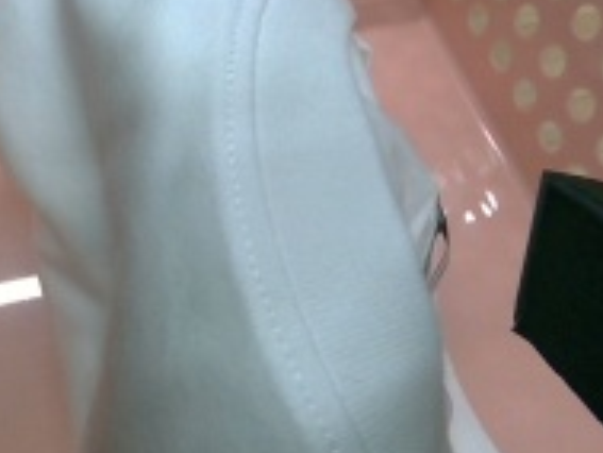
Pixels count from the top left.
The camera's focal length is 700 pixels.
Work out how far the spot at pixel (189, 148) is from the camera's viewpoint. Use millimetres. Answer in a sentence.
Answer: The depth of the spot at pixel (189, 148) is 102 millimetres.
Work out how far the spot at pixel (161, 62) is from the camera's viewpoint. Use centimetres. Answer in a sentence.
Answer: In this image, the depth of the spot at pixel (161, 62) is roughly 11.0 centimetres.
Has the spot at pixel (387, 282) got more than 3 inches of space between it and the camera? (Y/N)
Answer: Y
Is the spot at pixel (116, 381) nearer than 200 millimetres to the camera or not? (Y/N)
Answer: Y
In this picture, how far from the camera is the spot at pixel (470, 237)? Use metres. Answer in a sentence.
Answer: From the lens, the spot at pixel (470, 237) is about 0.216 metres away.
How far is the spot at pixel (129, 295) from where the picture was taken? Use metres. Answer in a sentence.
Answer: Measured from the camera, the spot at pixel (129, 295) is 0.105 metres away.
